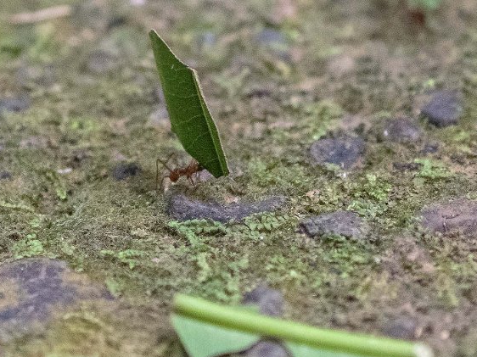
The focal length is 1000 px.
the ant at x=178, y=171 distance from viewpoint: 17 cm.
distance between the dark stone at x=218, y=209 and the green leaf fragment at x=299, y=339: 3 cm.
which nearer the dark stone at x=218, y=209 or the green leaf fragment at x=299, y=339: The green leaf fragment.
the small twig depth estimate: 22 cm.
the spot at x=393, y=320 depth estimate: 14 cm.
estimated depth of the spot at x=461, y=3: 21 cm.
